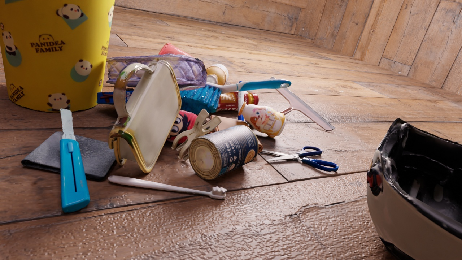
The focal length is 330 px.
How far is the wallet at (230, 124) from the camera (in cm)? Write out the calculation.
Edge pixels: (209, 118), (263, 146)
Actual size parallel to the image plane ≈ 13.0 cm
Size in pixels = √((263 − 209)² + (146 − 118)²) = 61 px
Depth = focal length × actual size ÷ size in pixels = 330 × 13.0 ÷ 61 = 70.3 cm
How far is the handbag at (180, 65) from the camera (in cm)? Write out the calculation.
Edge pixels: (106, 68), (206, 73)
Actual size parallel to the image plane ≈ 21.5 cm
Size in pixels = √((206 − 106)² + (73 − 68)²) = 100 px
Depth = focal length × actual size ÷ size in pixels = 330 × 21.5 ÷ 100 = 71.0 cm
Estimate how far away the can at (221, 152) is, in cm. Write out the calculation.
Edge pixels: (191, 165), (255, 135)
Actual size parallel to the image plane ≈ 12.6 cm
Size in pixels = √((255 − 191)² + (165 − 135)²) = 71 px
Depth = focal length × actual size ÷ size in pixels = 330 × 12.6 ÷ 71 = 58.6 cm
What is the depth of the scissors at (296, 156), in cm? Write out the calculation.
Edge pixels: (261, 152), (337, 165)
Actual size parallel to the image plane ≈ 16.5 cm
Size in pixels = √((337 − 261)² + (165 − 152)²) = 77 px
Depth = focal length × actual size ÷ size in pixels = 330 × 16.5 ÷ 77 = 70.7 cm
